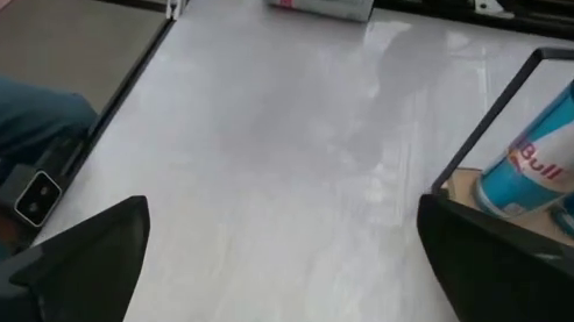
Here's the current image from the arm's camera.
**Question:** Does dragging the light-brown shelf board located at (463, 181) rightward take it away from the middle of the image?
**Answer:** yes

**Question:** Sorting detections by x ascending, would the light-brown shelf board located at (463, 181) come before or after an object sitting exactly at the image centre?
**Answer:** after

